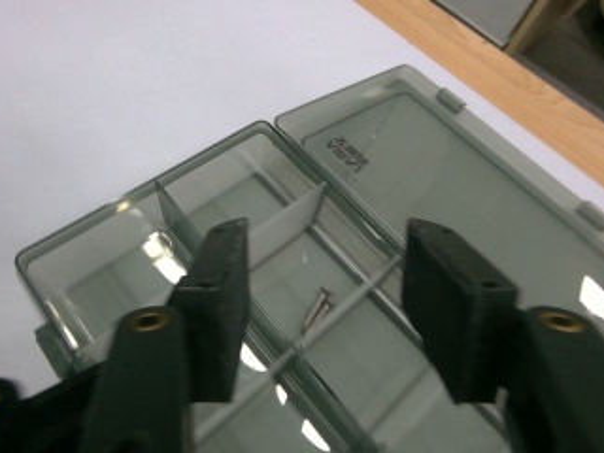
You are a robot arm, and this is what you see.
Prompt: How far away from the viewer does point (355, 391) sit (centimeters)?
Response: 19.0 centimeters.

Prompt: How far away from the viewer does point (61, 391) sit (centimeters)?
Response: 6.3 centimeters.

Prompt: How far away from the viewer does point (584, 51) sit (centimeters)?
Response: 140.4 centimeters.

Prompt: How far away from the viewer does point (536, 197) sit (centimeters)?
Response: 25.8 centimeters.

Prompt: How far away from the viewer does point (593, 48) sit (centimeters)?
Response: 142.4 centimeters.

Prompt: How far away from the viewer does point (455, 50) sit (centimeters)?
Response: 36.1 centimeters.

